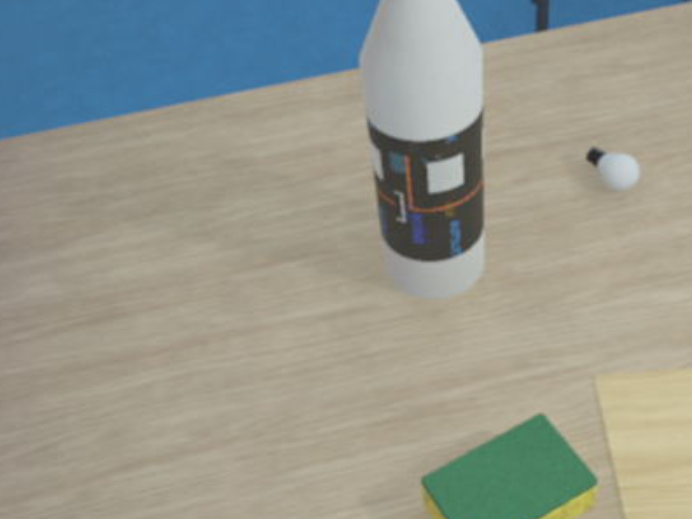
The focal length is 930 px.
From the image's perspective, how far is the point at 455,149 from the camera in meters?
0.587

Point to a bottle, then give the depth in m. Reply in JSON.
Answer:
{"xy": [423, 102], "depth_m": 0.556}

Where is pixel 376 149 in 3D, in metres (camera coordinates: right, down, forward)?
(0.020, -0.071, 0.606)

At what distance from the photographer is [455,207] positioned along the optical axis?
0.622 m

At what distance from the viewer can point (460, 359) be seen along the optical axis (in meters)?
0.644

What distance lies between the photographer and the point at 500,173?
0.770 metres

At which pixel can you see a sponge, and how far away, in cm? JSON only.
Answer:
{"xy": [509, 493], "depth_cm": 53.4}

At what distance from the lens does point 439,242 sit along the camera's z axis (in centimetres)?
64.2

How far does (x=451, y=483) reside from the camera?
21.38 inches

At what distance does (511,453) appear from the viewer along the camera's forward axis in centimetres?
55.2

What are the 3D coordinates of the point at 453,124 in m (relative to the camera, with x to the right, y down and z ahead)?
(0.067, -0.083, 0.573)

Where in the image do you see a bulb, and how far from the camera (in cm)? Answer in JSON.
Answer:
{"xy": [614, 168], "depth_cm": 72.1}

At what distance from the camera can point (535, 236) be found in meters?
0.716
